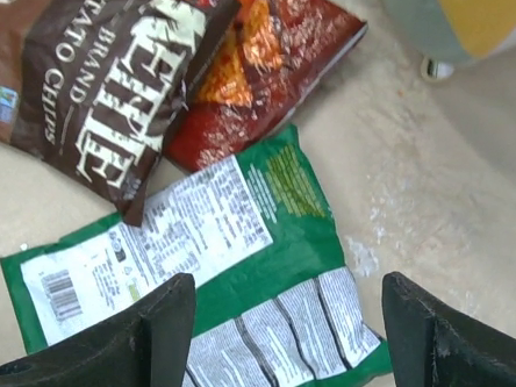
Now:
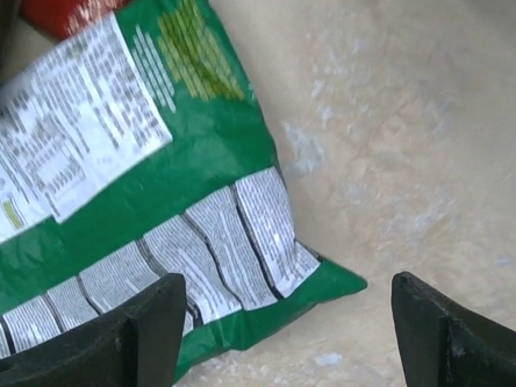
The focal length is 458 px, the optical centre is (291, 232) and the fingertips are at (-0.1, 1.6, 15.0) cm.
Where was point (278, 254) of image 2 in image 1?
[349, 332]
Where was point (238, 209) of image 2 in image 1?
[320, 296]
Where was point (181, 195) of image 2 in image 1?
[276, 284]
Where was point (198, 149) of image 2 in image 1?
[291, 250]
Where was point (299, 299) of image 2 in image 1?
[363, 370]
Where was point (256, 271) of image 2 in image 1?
[330, 345]
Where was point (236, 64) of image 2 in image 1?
[320, 193]
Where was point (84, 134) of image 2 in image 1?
[205, 236]
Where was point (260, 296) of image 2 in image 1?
[333, 366]
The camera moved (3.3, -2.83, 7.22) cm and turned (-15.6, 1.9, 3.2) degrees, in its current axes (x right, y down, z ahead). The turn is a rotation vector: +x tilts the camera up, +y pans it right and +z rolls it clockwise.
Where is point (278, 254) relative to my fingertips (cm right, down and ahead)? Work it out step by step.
In image 1: (349, 332)
Lens distortion: small
Without the rotation = (349, 332) rotated by (15.6, -1.9, -3.2) degrees = (334, 203)
Shift in x = 334 - 278 = 56 px
Pixels from centre = 334 - 291 = 43 px
Depth = (focal length · move right - pixels from centre · move ahead) / shift = (458 · 3.3 - 43 · 7.22) / 56 = (1511.4 - 310.46) / 56 = 1200.94 / 56 = 21.4 cm
Right of the camera = (x - centre x) · depth / focal length = (278 - 291) · 21.4 / 458 = -0.6 cm
Down from the camera = (y - centre y) · depth / focal length = (254 - 232) · 21.4 / 458 = 1.0 cm
Offset = (right, down, depth) - fingertips = (-0.6, 1.0, 21.4) - (-0.1, 1.6, 15.0) = (-0.5, -0.6, 6.4) cm
If I closed now, would that point be between the fingertips? no
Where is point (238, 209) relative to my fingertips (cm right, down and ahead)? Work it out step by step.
In image 1: (320, 296)
Lens distortion: small
Without the rotation = (320, 296) rotated by (15.6, -1.9, -3.2) degrees = (305, 169)
Shift in x = 305 - 238 = 67 px
Pixels from centre = 305 - 291 = 14 px
Depth = (focal length · move right - pixels from centre · move ahead) / shift = (458 · 3.3 - 14 · 7.22) / 67 = (1511.4 - 101.08) / 67 = 1410.32 / 67 = 21.0 cm
Right of the camera = (x - centre x) · depth / focal length = (238 - 291) · 21.0 / 458 = -2.4 cm
Down from the camera = (y - centre y) · depth / focal length = (209 - 232) · 21.0 / 458 = -1.1 cm
Offset = (right, down, depth) - fingertips = (-2.4, -1.1, 21.0) - (-0.1, 1.6, 15.0) = (-2.3, -2.7, 6.0) cm
If I closed now, would that point be between the fingertips? no
